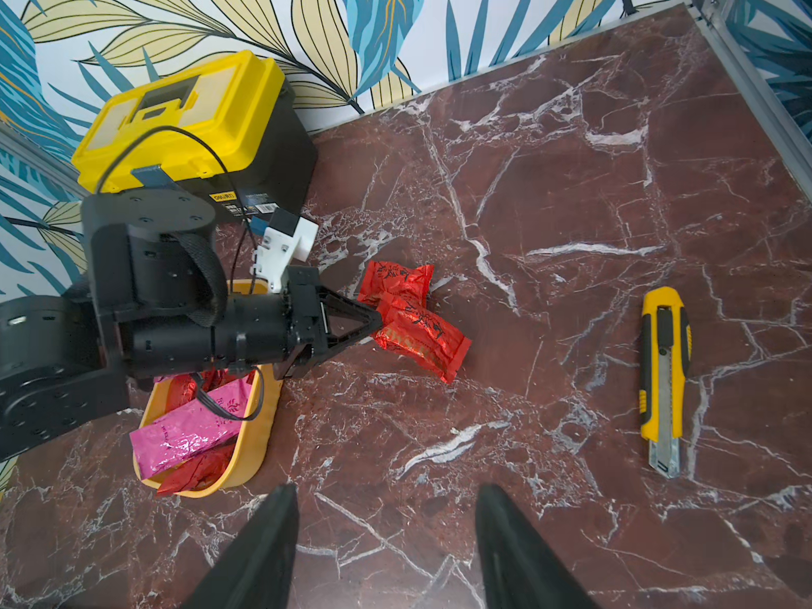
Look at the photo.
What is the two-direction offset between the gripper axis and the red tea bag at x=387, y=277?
0.2 cm to the right and 7.7 cm down
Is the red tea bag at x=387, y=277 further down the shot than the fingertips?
no
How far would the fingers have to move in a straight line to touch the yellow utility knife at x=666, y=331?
33.8 cm
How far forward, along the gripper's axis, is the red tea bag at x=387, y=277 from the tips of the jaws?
33.6 cm
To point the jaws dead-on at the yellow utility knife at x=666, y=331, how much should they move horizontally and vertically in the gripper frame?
25.4 cm to the right and 7.4 cm down
